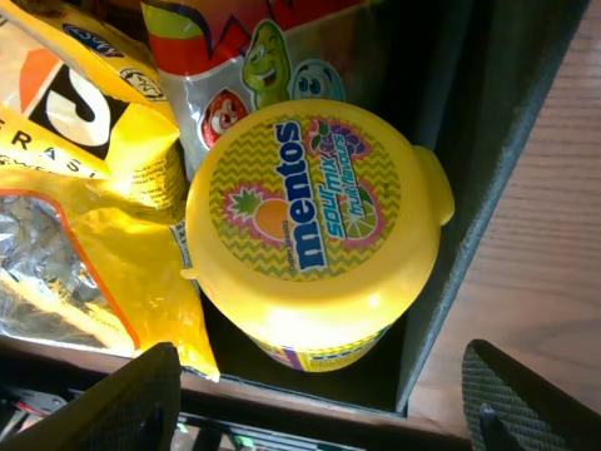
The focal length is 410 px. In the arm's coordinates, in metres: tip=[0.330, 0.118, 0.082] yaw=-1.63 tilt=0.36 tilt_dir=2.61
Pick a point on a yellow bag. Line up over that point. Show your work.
Yellow bag: pixel (53, 252)
Spot straight below the gripper: (357, 149)
Error right in the picture ≈ -0.077 m
Error up in the picture ≈ 0.008 m (measured in the arm's xy plane; from this camera angle, the point appears below the landing spot)
Picture right, in the arm's axes = (cos(yaw), sin(yaw)) = (cos(-1.63), sin(-1.63)) = (-0.059, -0.998)
Picture up, in the arm's axes = (-sin(yaw), cos(yaw)) = (0.998, -0.059)
Move = error right · picture right + error up · picture up = -0.077 · (-0.059, -0.998) + 0.008 · (0.998, -0.059) = (0.013, 0.076) m
Goal = tip + move = (0.330, 0.118) + (0.013, 0.076) = (0.343, 0.194) m
Distance to move = √(0.013² + 0.076²) = 0.077 m
Lined up already (within 0.02 m)? 0.077 ≥ 0.02, so no
